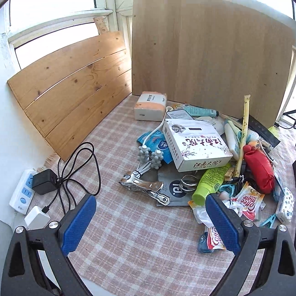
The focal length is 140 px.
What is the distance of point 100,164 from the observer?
1.028 feet

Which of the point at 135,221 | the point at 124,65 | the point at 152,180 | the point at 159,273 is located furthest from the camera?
the point at 124,65

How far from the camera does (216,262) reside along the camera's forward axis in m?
0.158

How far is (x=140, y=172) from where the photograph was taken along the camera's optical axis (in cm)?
27.2

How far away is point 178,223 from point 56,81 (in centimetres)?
41.9

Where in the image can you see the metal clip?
[144,187]

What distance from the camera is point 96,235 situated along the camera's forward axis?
0.679ft

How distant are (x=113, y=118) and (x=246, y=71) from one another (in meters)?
0.457

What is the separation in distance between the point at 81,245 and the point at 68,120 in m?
0.303

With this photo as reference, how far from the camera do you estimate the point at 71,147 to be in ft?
1.120

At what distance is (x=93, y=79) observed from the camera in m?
0.370

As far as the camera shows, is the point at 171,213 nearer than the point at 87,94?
Yes

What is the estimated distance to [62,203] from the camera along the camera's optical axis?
0.803 ft

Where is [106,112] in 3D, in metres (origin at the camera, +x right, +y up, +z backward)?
(-0.138, 0.119, -0.442)

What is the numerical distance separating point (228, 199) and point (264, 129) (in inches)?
10.80

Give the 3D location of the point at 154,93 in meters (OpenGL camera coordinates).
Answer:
(0.018, 0.175, -0.425)

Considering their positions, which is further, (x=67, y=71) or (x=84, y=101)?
(x=84, y=101)

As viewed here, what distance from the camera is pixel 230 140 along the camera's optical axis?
0.886 ft
